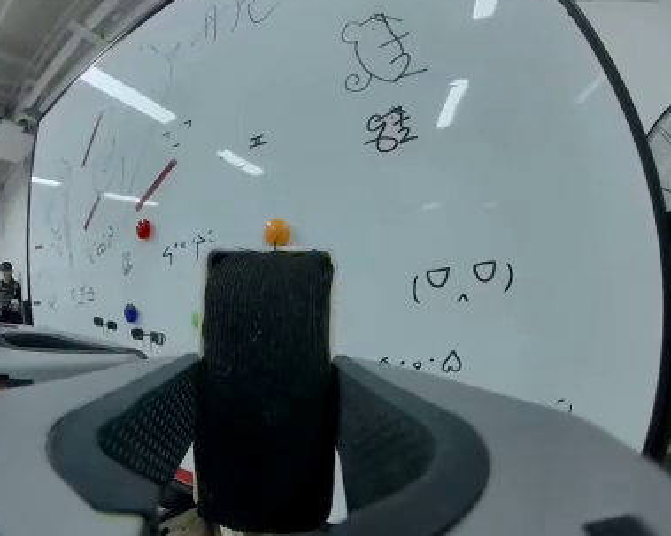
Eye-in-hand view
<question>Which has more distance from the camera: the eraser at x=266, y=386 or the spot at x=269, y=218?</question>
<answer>the spot at x=269, y=218</answer>
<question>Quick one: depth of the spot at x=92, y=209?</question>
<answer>351 millimeters</answer>
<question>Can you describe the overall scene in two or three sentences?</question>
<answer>A gripper holds a dark, ribbed block in front of a large whiteboard. The board has doodles and handwritten marks in black, along with round colored magnets and thin red strips. Ceiling lights reflect off its glossy surface.</answer>
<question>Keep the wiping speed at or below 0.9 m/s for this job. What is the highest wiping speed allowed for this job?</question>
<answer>The highest wiping speed allowed is 0.9 m/s.</answer>
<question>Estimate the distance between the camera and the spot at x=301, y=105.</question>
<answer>265 millimeters</answer>
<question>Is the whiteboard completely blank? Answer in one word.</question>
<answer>No</answer>
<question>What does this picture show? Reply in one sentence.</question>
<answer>It shows a gripper holding a dark block up to a whiteboard with drawings and magnets on it.</answer>
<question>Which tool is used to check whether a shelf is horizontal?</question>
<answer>A spirit level</answer>
